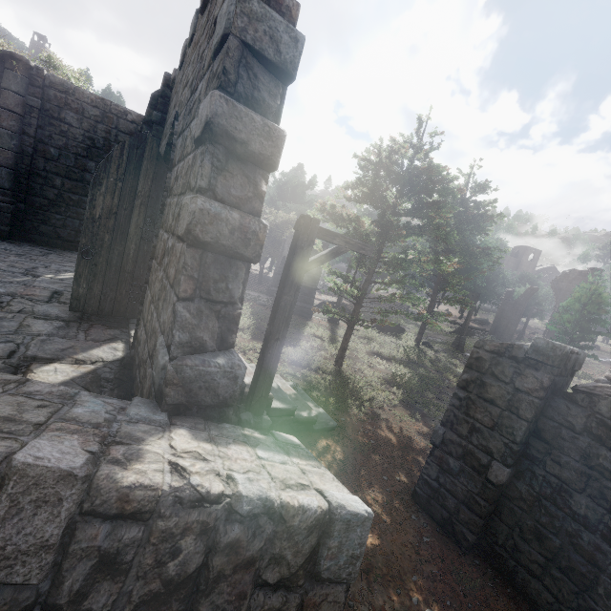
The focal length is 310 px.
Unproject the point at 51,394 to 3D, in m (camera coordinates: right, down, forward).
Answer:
(-1.79, 0.63, 2.15)

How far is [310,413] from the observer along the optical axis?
7.62 meters

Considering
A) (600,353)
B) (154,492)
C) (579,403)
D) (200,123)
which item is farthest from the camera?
(600,353)

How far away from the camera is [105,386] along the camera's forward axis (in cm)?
414

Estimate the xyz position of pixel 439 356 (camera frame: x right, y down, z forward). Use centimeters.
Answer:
(901, 343, 2053)

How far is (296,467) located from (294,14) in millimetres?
4498

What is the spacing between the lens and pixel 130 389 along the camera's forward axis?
4227 mm

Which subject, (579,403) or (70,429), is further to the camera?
(579,403)

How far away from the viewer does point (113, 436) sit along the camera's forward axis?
185 centimetres

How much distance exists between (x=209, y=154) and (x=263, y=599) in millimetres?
3283

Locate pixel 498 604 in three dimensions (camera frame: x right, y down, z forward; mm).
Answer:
(3097, 4795, 4895)

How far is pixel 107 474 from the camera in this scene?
1.46 metres

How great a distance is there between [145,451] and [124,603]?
26.3 inches

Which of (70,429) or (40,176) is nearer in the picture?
(70,429)

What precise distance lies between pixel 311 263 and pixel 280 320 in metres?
1.11

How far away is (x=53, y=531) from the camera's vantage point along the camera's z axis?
133 cm

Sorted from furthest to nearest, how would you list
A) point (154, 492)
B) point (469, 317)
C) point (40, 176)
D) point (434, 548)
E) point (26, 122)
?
point (469, 317) > point (40, 176) > point (26, 122) > point (434, 548) > point (154, 492)

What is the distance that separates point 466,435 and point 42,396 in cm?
648

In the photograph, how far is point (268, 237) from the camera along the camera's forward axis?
94.8 ft

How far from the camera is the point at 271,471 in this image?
7.07 ft

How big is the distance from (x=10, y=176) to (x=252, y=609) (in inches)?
582

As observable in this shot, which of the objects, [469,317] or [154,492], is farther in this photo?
[469,317]

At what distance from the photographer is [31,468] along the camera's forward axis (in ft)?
4.28
